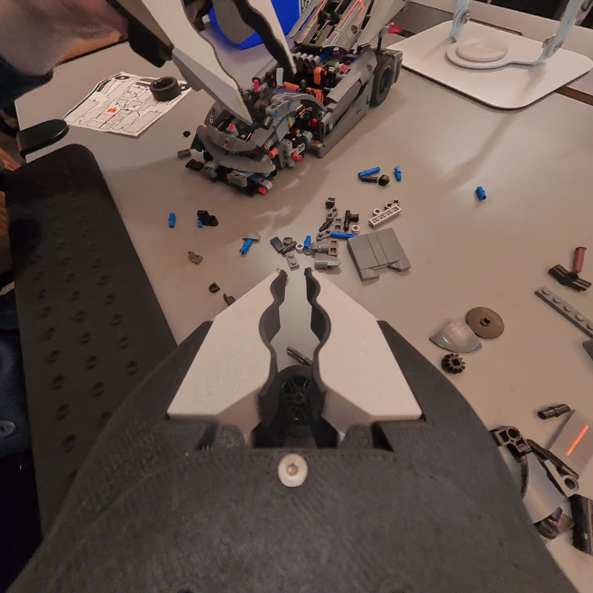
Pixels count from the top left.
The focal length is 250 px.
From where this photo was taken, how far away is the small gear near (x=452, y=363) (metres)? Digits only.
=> 0.163
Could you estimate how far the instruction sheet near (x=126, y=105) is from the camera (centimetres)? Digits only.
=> 38.4
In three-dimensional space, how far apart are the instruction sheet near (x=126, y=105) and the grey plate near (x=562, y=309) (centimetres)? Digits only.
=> 57.9
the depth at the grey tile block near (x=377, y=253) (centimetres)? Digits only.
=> 21.0
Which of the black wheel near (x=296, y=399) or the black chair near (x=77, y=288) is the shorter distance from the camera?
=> black wheel
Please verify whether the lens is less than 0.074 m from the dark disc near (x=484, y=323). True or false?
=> false
